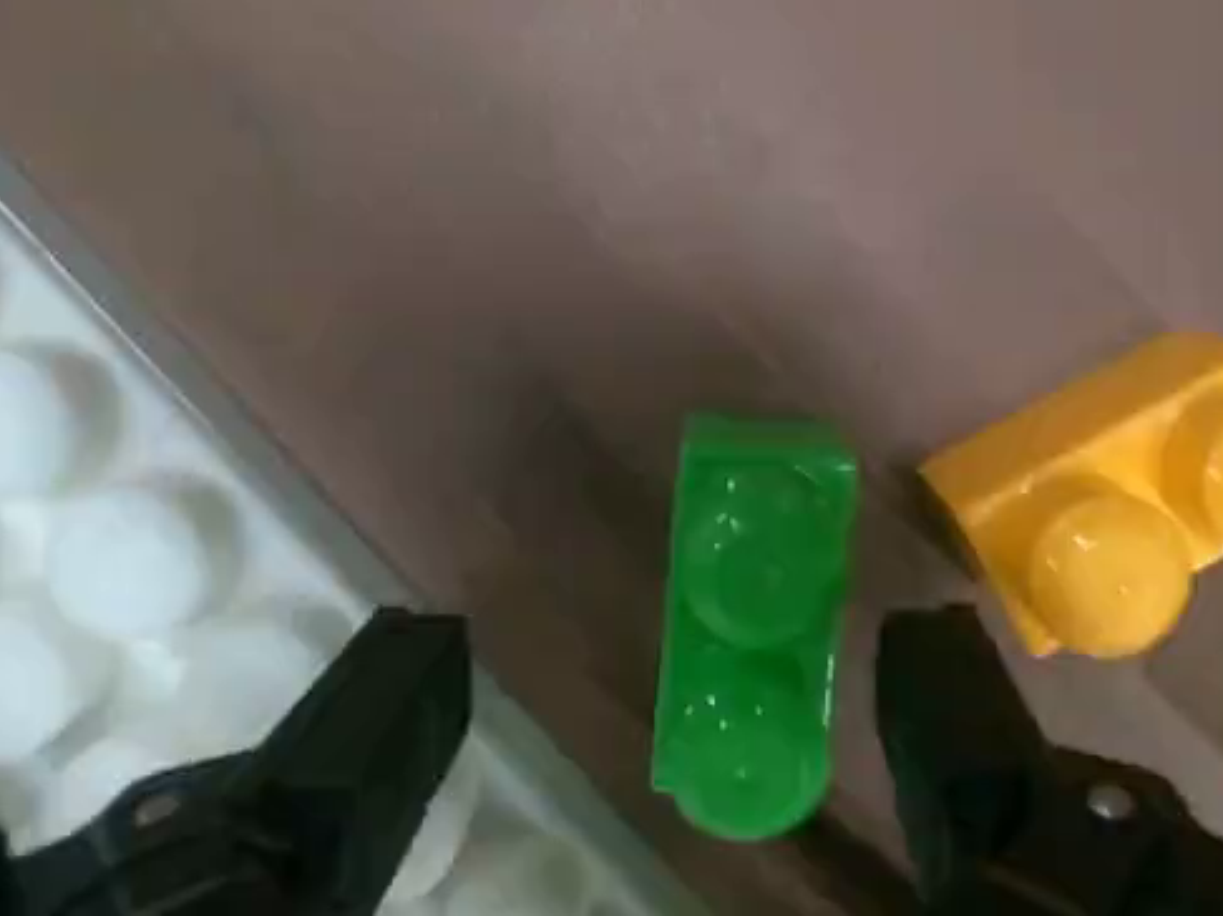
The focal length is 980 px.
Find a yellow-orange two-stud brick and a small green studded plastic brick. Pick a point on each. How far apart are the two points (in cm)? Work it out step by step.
Yellow-orange two-stud brick: pixel (1151, 514), depth ~ 15.2 cm
Small green studded plastic brick: pixel (748, 645), depth ~ 15.0 cm
Gap in the image plane ~ 6.6 cm
Depth gap = 15.2 - 15.0 = 0.2 cm
Straight-line distance = sqrt(gap in the image plane**2 + depth gap**2) = sqrt(6.6**2 + 0.2**2) = 6.6 cm
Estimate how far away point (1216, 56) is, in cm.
20.0
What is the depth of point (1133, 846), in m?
0.087
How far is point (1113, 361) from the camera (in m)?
0.203
